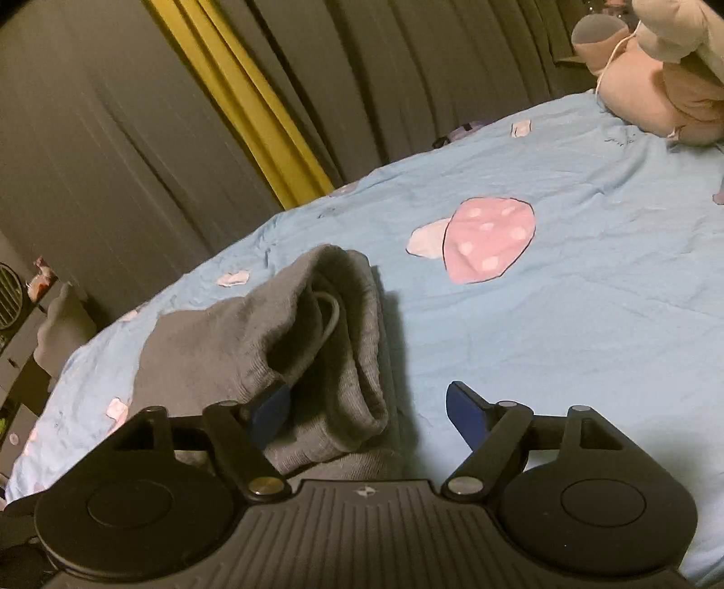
> Depth reading at the spot at pixel x=223, y=45? Report lengths in millimetres. Number only.
854
> Depth reading at the spot at pixel x=164, y=164? Report lengths in millimetres. Number only.
1145
> Depth reading at the spot at pixel x=531, y=221? Report lengths in millimetres. Number only.
300
> Depth reading at the spot at pixel x=85, y=217? Report lengths in millimetres. Number only.
1244
